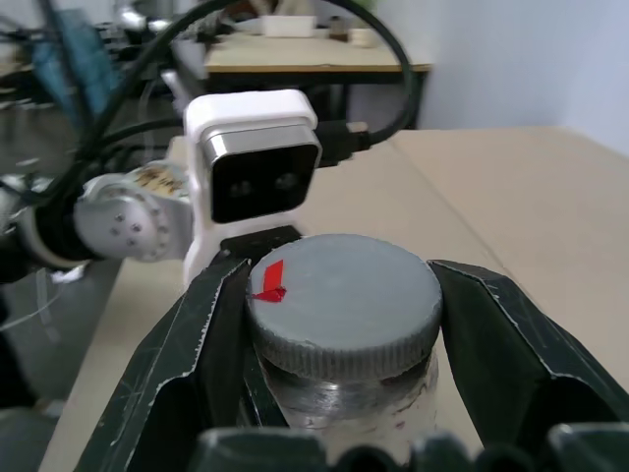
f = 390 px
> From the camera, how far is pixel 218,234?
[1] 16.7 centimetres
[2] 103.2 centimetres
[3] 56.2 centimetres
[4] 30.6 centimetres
[1]
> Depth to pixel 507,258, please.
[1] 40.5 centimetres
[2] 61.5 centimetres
[1]
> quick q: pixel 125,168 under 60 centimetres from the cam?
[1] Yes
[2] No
[1]
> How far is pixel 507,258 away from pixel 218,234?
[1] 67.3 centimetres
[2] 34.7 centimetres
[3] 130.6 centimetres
[2]
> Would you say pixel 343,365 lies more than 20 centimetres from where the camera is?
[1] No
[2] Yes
[1]
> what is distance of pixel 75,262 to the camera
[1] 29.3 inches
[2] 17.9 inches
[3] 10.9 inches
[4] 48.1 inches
[3]
